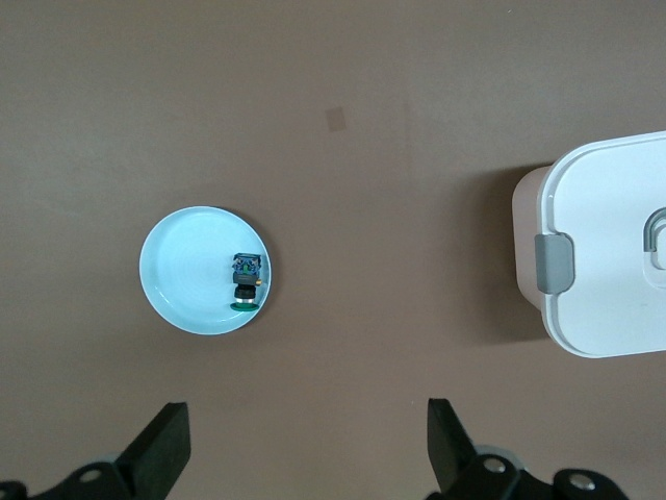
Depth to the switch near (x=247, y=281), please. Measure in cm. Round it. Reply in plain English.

The switch near (x=247, y=281) sits 55 cm from the camera.

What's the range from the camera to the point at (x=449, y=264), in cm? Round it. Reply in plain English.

Seen from the camera, the point at (x=449, y=264) lies at a depth of 58 cm.

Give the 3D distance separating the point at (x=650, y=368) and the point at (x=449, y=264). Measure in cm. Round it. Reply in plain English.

The segment joining the point at (x=650, y=368) and the point at (x=449, y=264) has a length of 35 cm.

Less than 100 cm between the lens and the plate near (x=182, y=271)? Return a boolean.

true

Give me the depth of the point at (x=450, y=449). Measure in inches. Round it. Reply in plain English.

The depth of the point at (x=450, y=449) is 5 in.

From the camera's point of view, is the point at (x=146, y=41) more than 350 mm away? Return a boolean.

true

